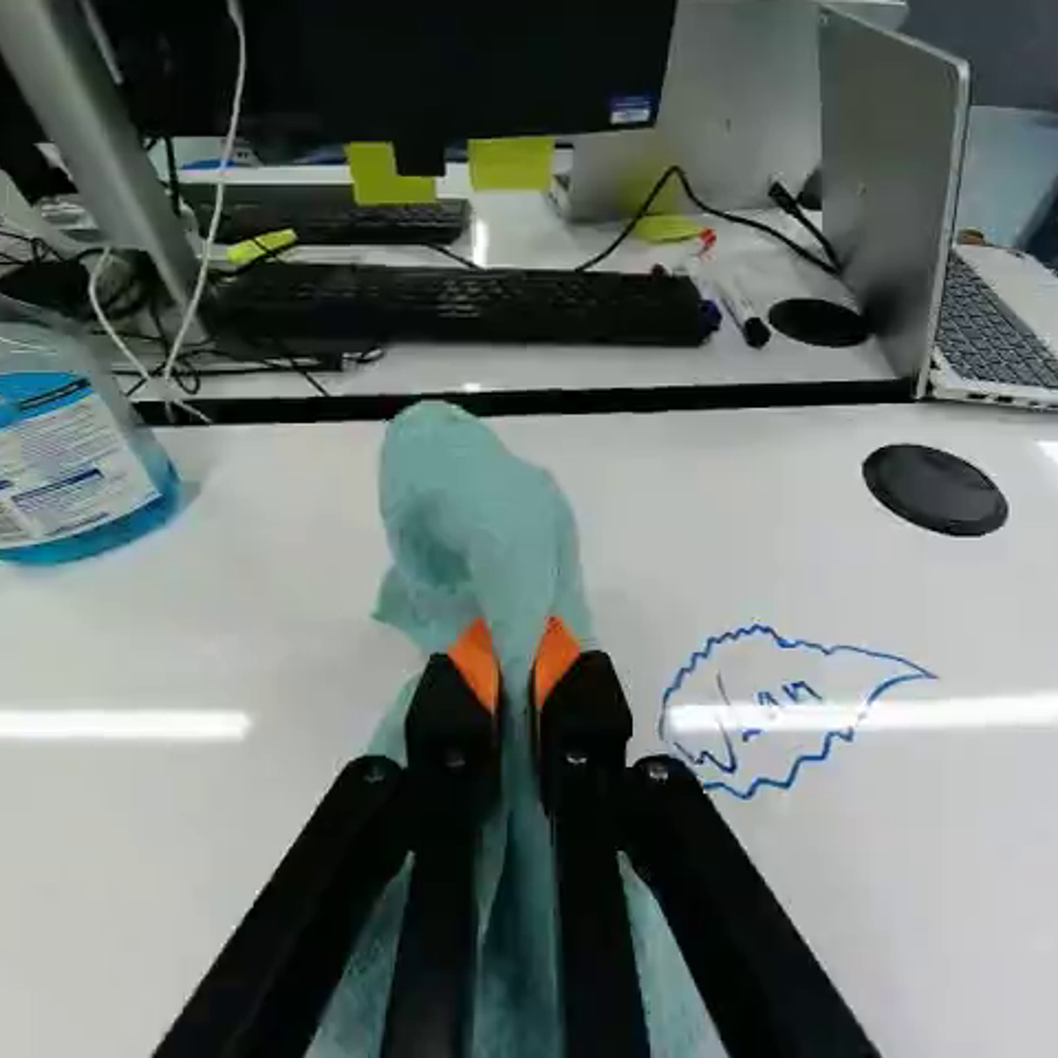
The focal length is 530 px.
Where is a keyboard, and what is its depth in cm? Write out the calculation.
Location: (371, 303)
Opposite edges: (214, 299), (717, 311)
Size in pixels = √((717 - 214)² + (311 - 299)²) = 503 px
Real size ≈ 44.2 cm
Distance = focal length × real size / size in pixels = 530 × 44.2 / 503 = 46.6 cm
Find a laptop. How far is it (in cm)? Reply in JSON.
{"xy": [984, 325], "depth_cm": 46.8}
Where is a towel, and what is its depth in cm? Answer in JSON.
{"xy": [479, 523], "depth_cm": 15.1}
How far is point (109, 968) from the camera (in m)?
0.190
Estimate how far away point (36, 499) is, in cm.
28.5
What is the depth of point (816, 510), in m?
0.350
